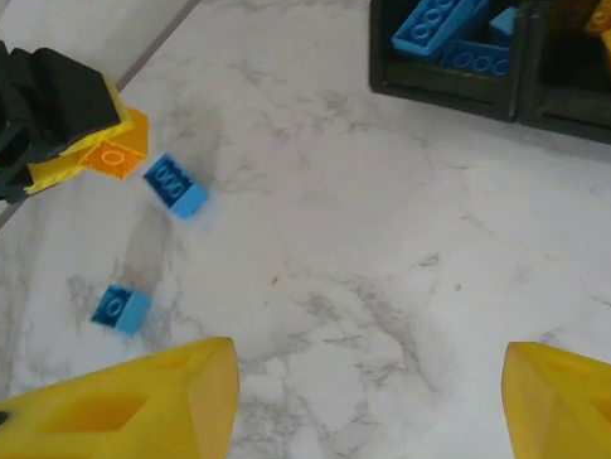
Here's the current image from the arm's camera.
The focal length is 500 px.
**Sweeping your gaze down the frame from its upper edge, which would you notice first, the blue brick located at (445,9) or the stray blue lego located at (175,188)? Return JSON.**
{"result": "the blue brick"}

**To blur out the blue brick located at (445,9) for privacy, which half of the image can stay sharp, left or right? Return JSON.**
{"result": "left"}

**After a left-right mirror of this image, would the blue brick located at (445,9) sit in the right or left half? Return JSON.**
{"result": "left"}

